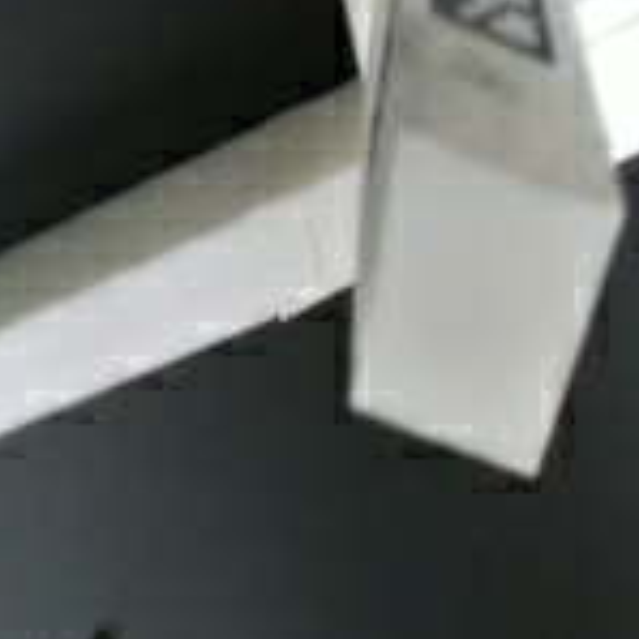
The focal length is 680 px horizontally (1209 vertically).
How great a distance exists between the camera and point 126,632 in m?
0.302

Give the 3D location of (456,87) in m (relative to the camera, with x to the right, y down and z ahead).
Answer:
(0.018, -0.018, 0.090)

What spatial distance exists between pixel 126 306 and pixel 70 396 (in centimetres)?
2.9

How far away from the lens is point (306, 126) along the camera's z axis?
198mm

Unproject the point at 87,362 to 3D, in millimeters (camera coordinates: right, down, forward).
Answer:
(-68, 7, 208)

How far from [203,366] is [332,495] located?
56 millimetres

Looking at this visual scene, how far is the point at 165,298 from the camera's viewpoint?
197 mm

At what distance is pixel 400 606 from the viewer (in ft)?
0.916

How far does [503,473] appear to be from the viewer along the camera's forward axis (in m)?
0.247

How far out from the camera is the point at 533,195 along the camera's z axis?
0.085 meters

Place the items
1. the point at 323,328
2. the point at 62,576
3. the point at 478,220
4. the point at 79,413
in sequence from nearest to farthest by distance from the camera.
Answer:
the point at 478,220, the point at 323,328, the point at 79,413, the point at 62,576

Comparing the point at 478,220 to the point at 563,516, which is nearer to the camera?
the point at 478,220

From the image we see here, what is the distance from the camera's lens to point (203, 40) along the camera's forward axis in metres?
0.202

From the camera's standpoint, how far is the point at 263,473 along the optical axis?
0.853ft

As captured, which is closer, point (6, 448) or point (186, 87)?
point (186, 87)

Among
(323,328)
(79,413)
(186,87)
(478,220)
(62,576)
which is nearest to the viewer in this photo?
(478,220)

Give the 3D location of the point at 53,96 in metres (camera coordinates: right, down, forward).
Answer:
(-0.080, -0.038, 0.214)

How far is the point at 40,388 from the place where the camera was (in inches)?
8.40

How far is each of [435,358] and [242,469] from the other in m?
0.174

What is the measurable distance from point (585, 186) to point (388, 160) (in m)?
0.026

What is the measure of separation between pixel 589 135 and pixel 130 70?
0.152m

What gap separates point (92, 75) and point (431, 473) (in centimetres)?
13.8

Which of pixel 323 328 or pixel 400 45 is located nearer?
pixel 400 45
